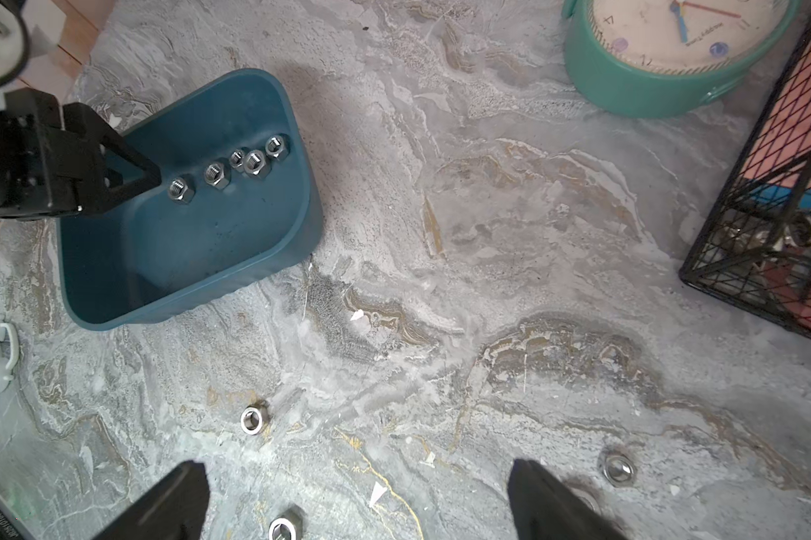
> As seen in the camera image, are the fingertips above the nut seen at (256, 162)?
No.
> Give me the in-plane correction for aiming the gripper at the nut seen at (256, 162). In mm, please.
For the TCP to aim directly at the nut seen at (256, 162), the required in-plane correction is 109 mm left and 45 mm up.
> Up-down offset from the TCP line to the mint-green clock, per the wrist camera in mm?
In the tool frame, the up-or-down offset from the tool line to the mint-green clock is 121 mm up.
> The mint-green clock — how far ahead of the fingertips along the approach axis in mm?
The gripper's remaining advance to be level with the mint-green clock is 215 mm.
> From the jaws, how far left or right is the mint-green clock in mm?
The side-to-side move that centers the gripper on the mint-green clock is 206 mm right.
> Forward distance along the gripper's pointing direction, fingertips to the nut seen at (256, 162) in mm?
Moving straight along its axis, the tool tip reaches the level of the nut seen at (256, 162) after 292 mm.
